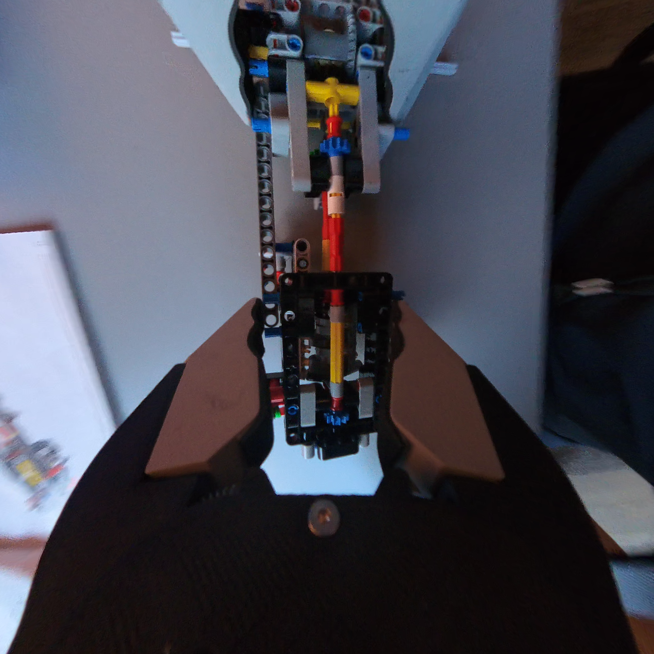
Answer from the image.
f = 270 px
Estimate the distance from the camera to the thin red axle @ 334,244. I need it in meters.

0.13 metres

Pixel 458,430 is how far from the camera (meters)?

0.07 metres

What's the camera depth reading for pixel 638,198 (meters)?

0.16 metres

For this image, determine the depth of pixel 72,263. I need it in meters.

0.18 metres

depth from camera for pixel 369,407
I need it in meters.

0.15 metres

